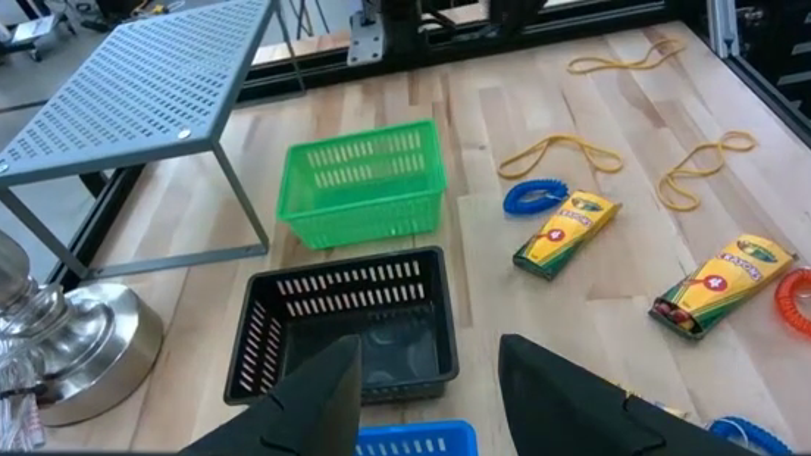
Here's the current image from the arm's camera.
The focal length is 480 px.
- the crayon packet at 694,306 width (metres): 0.04
